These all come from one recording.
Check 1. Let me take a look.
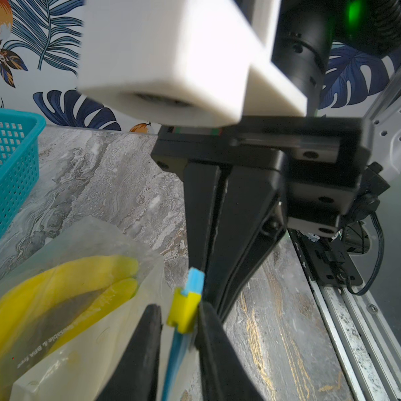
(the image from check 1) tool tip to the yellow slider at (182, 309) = 0.9 centimetres
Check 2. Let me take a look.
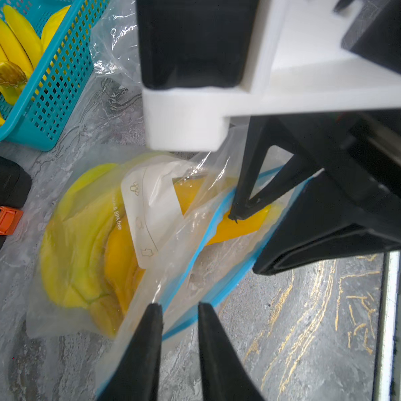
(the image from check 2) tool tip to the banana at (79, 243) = 17.1 centimetres
